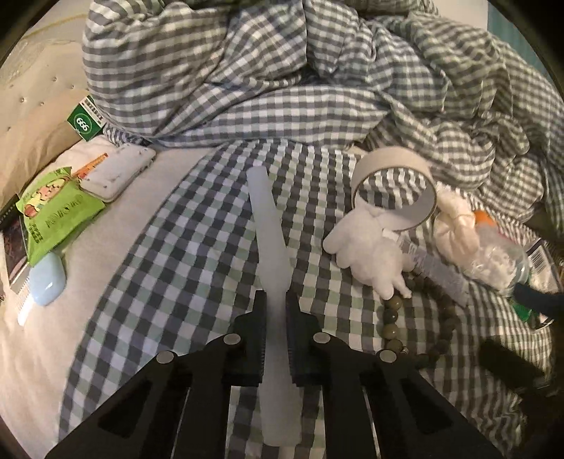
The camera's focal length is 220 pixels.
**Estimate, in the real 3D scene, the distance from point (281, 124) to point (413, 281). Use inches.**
Approximately 8.9 inches

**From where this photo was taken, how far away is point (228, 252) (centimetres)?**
Approximately 16.1 centimetres

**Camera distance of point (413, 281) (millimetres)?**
Approximately 153 millimetres

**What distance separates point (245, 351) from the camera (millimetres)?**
Approximately 77 millimetres

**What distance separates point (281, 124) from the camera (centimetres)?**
Approximately 24.2 centimetres

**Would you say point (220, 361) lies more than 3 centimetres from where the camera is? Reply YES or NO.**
YES

